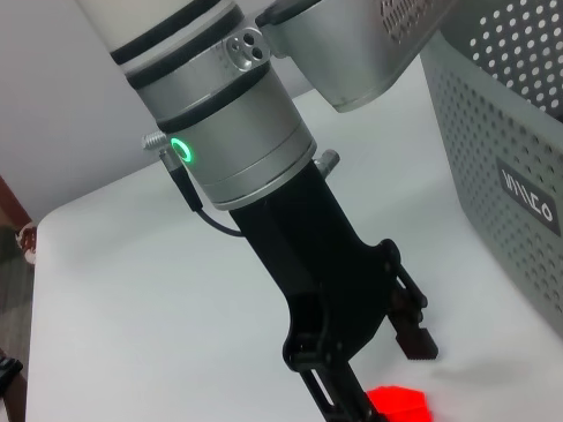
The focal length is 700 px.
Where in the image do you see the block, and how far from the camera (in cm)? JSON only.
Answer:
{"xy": [396, 408], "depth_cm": 38.0}

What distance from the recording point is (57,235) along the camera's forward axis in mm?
713

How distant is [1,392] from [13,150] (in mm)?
331

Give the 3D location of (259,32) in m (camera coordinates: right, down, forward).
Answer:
(-0.009, -0.073, 0.290)

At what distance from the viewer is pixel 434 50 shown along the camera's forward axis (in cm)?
37.2

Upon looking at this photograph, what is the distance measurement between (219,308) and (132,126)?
314 mm

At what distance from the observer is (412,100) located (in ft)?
2.203

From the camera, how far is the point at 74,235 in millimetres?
700

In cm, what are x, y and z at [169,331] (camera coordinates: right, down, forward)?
(-8.6, 9.2, 52.8)

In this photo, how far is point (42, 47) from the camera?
70.5 centimetres

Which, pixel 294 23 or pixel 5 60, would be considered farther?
pixel 5 60

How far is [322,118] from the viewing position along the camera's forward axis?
0.709m

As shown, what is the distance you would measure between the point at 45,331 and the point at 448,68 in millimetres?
404

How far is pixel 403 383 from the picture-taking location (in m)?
0.409

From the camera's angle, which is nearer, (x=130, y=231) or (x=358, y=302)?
(x=358, y=302)

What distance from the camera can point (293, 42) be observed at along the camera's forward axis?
0.293 meters

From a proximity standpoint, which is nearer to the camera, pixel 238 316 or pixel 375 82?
pixel 375 82

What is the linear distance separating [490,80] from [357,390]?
0.525ft
